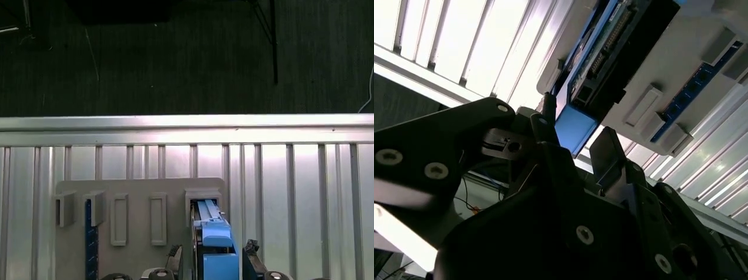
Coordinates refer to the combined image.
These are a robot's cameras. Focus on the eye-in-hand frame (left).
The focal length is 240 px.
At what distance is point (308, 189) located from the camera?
290 mm

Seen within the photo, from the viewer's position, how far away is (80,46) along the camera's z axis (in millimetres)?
1140

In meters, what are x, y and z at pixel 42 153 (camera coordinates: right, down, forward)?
(-0.181, 0.017, 0.298)

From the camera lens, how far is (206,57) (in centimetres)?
111.6

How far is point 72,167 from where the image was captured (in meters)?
0.296

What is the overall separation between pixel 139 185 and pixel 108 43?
3.413 feet

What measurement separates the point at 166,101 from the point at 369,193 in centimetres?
90.5

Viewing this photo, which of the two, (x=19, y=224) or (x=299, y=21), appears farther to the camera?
(x=299, y=21)

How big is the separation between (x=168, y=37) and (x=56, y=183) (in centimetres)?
99.6

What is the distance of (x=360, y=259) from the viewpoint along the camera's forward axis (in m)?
0.282

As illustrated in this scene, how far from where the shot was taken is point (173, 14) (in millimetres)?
1143

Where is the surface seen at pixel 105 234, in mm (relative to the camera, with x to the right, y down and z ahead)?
(-97, 113, 282)

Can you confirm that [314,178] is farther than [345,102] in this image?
No

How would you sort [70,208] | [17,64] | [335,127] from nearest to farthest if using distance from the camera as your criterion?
1. [70,208]
2. [335,127]
3. [17,64]

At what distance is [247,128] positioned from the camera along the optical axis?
11.72 inches

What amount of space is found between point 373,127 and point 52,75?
4.077 feet

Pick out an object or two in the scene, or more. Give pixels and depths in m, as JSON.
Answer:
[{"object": "disk", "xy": [213, 238], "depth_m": 0.138}]

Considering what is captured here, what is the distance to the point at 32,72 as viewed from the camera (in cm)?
114.2
